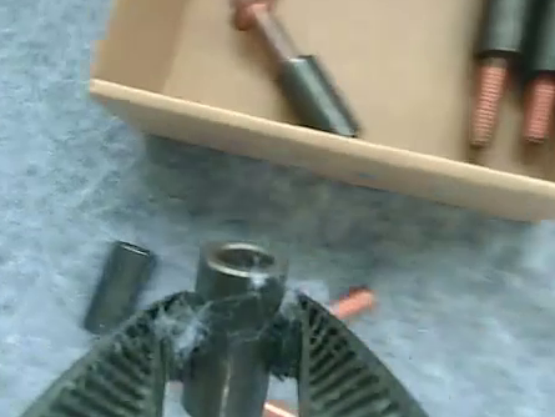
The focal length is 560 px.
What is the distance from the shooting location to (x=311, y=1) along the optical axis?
0.714 feet

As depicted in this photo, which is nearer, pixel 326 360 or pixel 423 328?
pixel 326 360

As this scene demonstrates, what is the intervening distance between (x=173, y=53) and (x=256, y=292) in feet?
0.490

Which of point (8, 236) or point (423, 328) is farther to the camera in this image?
point (8, 236)

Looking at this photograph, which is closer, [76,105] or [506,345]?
[506,345]

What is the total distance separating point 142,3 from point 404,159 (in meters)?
0.106

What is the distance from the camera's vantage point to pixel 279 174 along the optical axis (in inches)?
8.43

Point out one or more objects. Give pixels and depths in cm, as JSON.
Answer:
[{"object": "upright sleeve", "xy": [240, 270], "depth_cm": 10.3}]

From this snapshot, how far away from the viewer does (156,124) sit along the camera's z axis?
0.647ft

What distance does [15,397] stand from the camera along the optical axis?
22.1 cm

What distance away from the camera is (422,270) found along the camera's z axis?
0.202 meters

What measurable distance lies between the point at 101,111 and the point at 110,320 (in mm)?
85

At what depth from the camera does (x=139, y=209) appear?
8.74 inches

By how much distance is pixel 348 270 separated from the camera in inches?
8.11

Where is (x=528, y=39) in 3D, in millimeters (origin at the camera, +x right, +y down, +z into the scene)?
(84, -57, 191)

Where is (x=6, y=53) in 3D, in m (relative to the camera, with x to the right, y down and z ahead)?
(-0.117, -0.067, 0.240)

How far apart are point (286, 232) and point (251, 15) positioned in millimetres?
81

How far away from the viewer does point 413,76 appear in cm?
20.8
